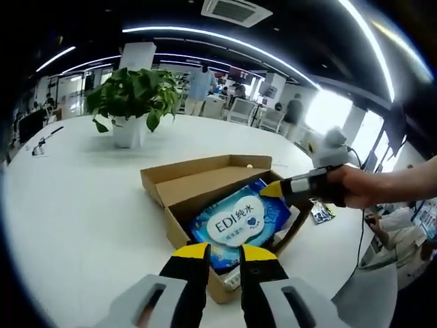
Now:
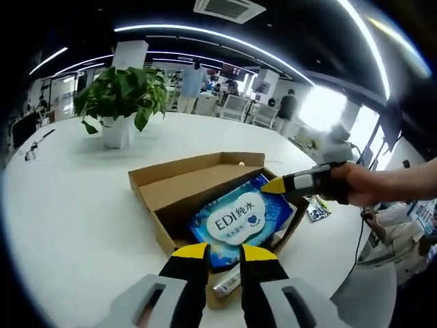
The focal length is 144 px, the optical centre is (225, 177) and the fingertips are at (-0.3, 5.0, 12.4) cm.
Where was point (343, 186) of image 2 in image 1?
[339, 190]
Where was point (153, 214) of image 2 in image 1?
[167, 209]
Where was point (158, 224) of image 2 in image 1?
[171, 219]
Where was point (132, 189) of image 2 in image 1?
[144, 187]
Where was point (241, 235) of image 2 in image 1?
[241, 237]
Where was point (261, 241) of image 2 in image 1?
[262, 242]
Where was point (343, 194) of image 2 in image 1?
[340, 197]
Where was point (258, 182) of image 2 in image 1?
[257, 185]
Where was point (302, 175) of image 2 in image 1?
[299, 179]
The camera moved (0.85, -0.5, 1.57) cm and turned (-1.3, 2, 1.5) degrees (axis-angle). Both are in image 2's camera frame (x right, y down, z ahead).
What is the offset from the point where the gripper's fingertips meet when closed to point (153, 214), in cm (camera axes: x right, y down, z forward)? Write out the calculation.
In image 1: (167, 209)
Lens distortion: too large to triangulate
Depth ~ 17.2 cm
Right of the camera ~ -9.7 cm
Down from the camera ~ 4.9 cm
From the fingertips = (right, down, depth) - fingertips = (-9.7, 4.9, 17.2) - (-0.3, 5.0, 12.4) = (-9.4, -0.1, 4.8) cm
Between the fingers? no
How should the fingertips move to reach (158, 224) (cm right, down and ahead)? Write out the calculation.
In image 1: (171, 219)
Lens distortion: too large to triangulate
Depth ~ 16.6 cm
Right of the camera ~ -8.6 cm
Down from the camera ~ 6.1 cm
From the fingertips = (right, down, depth) - fingertips = (-8.6, 6.1, 16.6) - (-0.3, 5.0, 12.4) = (-8.3, 1.1, 4.2) cm
Between the fingers? no
